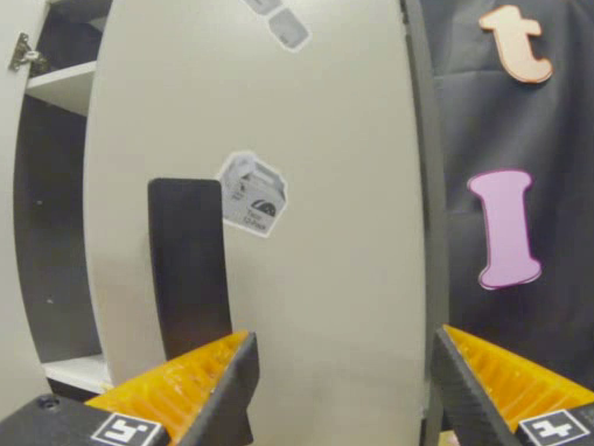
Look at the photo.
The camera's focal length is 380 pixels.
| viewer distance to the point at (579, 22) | 72.4 centimetres |
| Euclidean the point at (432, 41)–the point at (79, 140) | 88.3 centimetres |
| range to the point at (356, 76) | 28.5 centimetres |
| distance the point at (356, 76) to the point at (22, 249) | 47.6 centimetres |
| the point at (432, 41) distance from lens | 84.0 centimetres |
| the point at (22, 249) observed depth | 40.4 centimetres |
